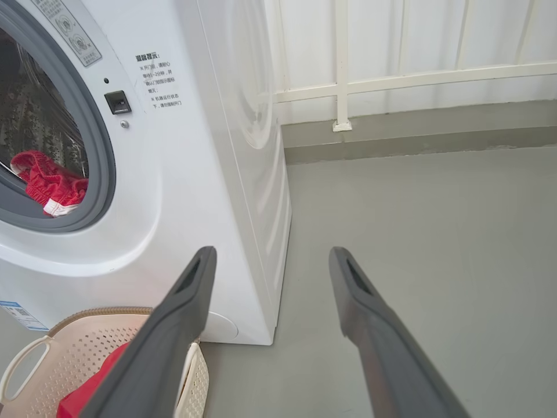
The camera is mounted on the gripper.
What distance is the spot at (x=342, y=157) from the camera at? Reply in plain English.
I'd estimate 1111 mm.

Which one is less deep in the scene, the spot at (x=404, y=276) or the white railing at (x=415, y=76)? Reply in plain English.
I'd say the spot at (x=404, y=276).

What is the depth value of the spot at (x=462, y=141)? Reply in plain English.
That's 1021 mm.

The spot at (x=79, y=236) is less than 300 mm from camera, true? Reply YES or NO.
NO.

dist the white railing at (x=415, y=76) to the spot at (x=404, y=276)? Reply in plain English.
Looks like 793 mm.

How much distance separates the camera from the spot at (x=277, y=327)? Reply in plain English.
Estimated at 560 mm.

Depth check: is the spot at (x=109, y=83) in front of the spot at (x=499, y=316) from the camera's point of view? Reply YES or NO.
YES.

